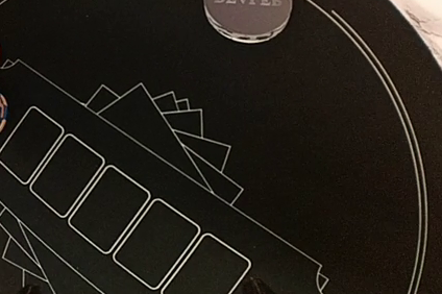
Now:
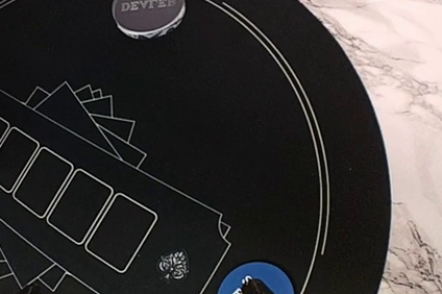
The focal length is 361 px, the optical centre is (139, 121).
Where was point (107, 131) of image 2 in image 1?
[196, 155]
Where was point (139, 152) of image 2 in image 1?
[234, 186]
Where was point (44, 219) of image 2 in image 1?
[109, 255]
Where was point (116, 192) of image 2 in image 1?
[203, 232]
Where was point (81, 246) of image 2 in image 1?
[156, 292]
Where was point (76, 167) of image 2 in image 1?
[154, 196]
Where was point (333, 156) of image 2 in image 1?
[433, 208]
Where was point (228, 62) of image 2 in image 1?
[339, 85]
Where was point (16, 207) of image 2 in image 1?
[72, 237]
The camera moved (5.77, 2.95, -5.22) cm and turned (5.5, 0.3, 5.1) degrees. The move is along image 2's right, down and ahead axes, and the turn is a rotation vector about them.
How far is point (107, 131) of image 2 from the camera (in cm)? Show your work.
Same point in image 1: (196, 155)
Lens distortion: small
Corrected for the turn = (196, 155) rotated by (-5.5, -0.3, -5.1) degrees = (199, 185)
Shift in x = 199 − 107 = 92 px
Pixels from centre = 199 − 139 = 60 px
Depth = (focal length × move right − pixels from centre × move ahead) ÷ shift = (361 × 5.77 − 60 × (-5.22)) ÷ 92 = (2082.97 − (-313.2)) ÷ 92 = 2396.17 ÷ 92 = 26.0 cm
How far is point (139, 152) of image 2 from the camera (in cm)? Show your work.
Same point in image 1: (234, 186)
Lens distortion: small
Corrected for the turn = (234, 186) rotated by (-5.5, -0.3, -5.1) degrees = (241, 213)
Shift in x = 241 − 139 = 102 px
Pixels from centre = 241 − 139 = 102 px
Depth = (focal length × move right − pixels from centre × move ahead) ÷ shift = (361 × 5.77 − 102 × (-5.22)) ÷ 102 = (2082.97 − (-532.44)) ÷ 102 = 2615.41 ÷ 102 = 25.6 cm
